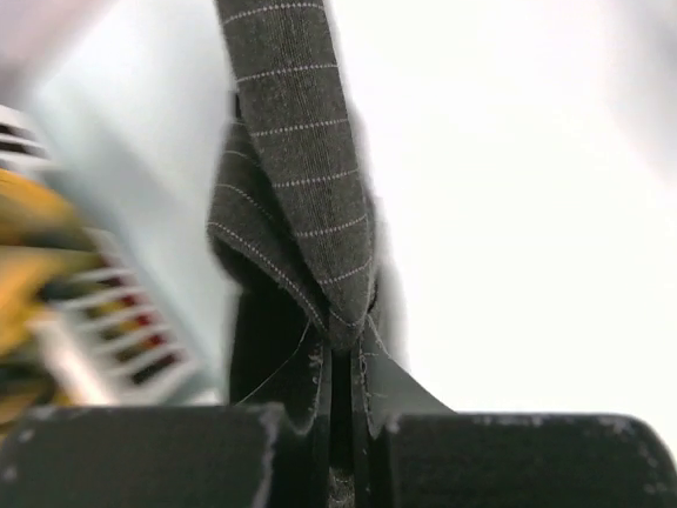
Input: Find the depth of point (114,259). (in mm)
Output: roughly 406 millimetres
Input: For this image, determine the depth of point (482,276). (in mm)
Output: roughly 375 millimetres
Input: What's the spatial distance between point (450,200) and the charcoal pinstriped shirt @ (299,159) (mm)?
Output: roughly 290 millimetres
